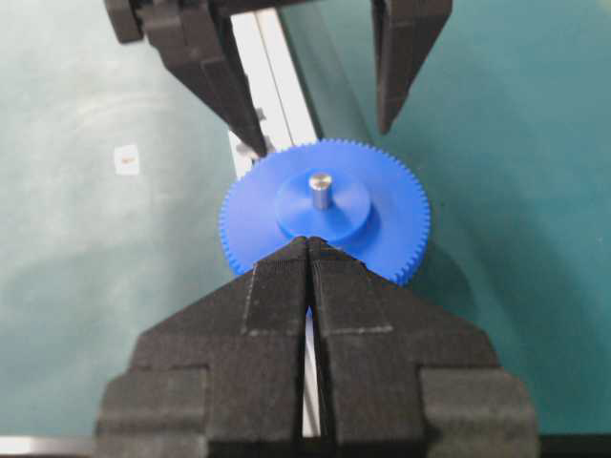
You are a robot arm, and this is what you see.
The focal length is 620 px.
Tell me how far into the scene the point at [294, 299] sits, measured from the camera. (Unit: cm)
Estimated at 11.2 cm.
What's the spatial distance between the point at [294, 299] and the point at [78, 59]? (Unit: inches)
20.0 in or so.
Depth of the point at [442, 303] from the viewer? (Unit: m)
Around 0.370 m.
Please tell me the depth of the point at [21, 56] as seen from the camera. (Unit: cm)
Roughly 55.9 cm.
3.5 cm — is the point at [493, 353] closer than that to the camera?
no
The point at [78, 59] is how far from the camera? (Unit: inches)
The camera is 21.6 in from the point at [78, 59].
